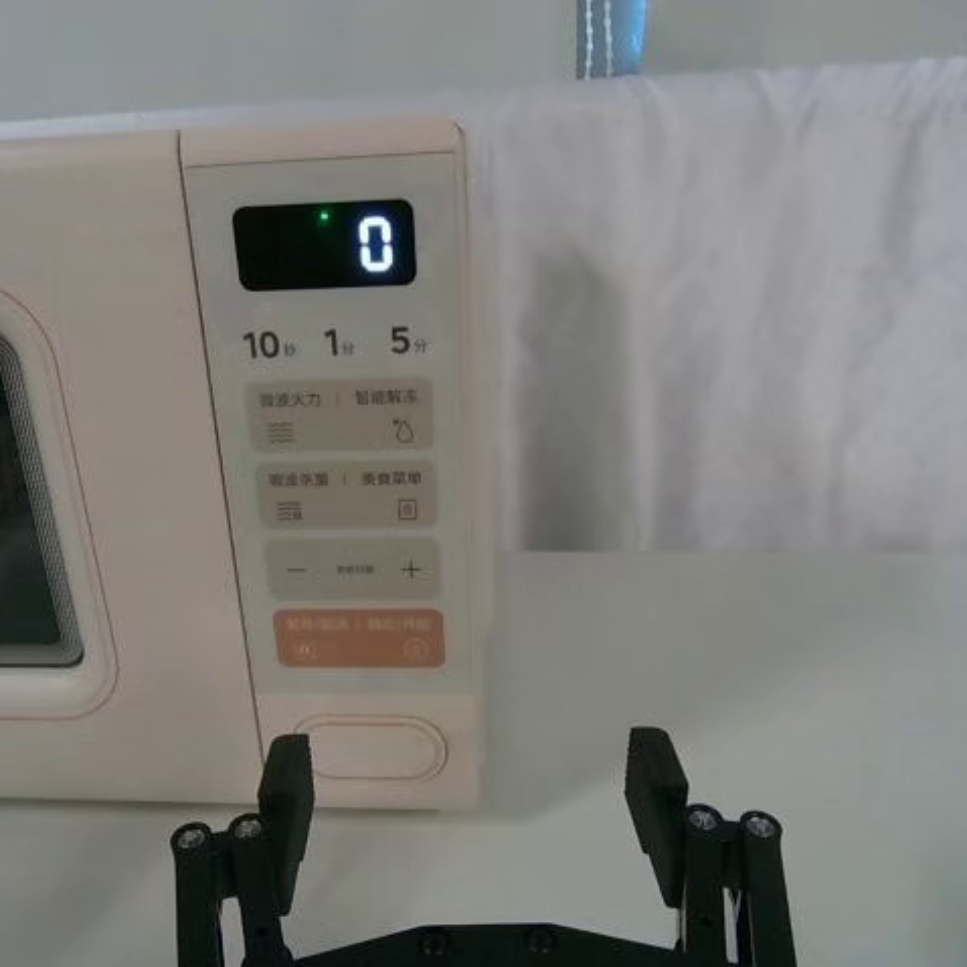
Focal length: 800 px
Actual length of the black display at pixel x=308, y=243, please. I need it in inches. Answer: about 2.0 inches
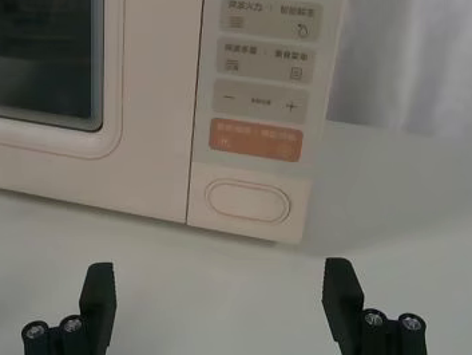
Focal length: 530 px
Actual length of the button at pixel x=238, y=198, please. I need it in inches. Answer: about 2.2 inches
